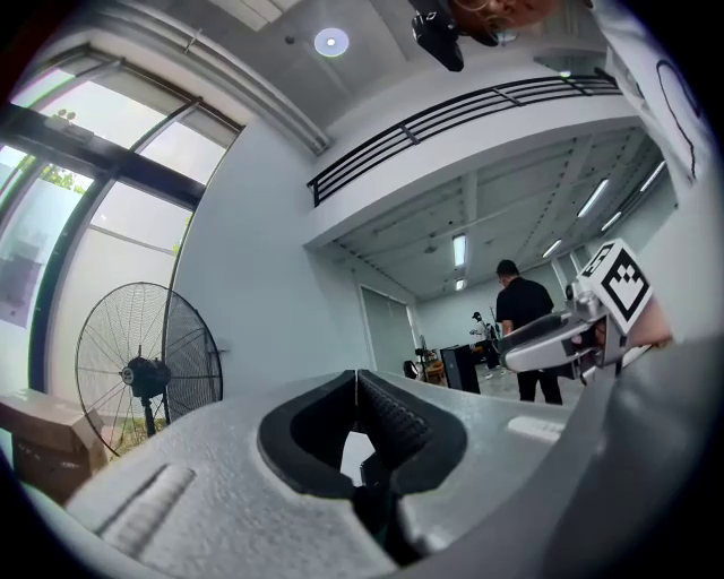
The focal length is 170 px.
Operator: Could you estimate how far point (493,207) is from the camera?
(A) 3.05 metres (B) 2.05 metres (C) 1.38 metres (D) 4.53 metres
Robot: B
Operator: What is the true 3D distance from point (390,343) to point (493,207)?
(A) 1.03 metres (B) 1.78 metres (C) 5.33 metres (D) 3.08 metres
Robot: D
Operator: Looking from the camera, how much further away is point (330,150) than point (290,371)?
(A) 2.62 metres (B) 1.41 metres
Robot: B
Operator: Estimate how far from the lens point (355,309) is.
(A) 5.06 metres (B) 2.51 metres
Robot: B
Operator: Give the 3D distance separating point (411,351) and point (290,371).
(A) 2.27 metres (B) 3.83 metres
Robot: B
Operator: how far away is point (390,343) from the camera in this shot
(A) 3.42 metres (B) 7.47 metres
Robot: A
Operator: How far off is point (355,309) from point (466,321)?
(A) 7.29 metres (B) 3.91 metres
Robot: B
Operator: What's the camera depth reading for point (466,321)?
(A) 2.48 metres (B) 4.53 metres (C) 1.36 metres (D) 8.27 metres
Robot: B
